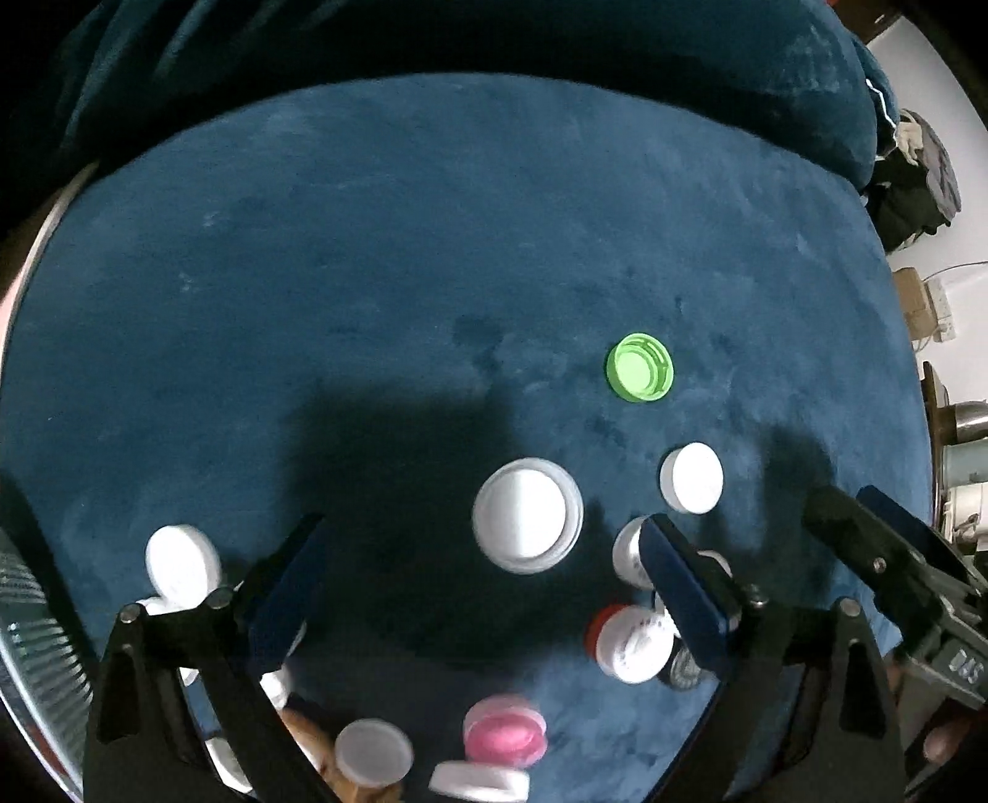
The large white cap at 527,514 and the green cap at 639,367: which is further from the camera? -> The green cap
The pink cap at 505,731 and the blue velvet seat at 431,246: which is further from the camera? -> The blue velvet seat
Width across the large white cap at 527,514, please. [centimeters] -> 4.7 cm
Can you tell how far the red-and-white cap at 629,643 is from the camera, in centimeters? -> 12.1 cm
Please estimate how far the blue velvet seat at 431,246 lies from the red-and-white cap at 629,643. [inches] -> 7.5 in
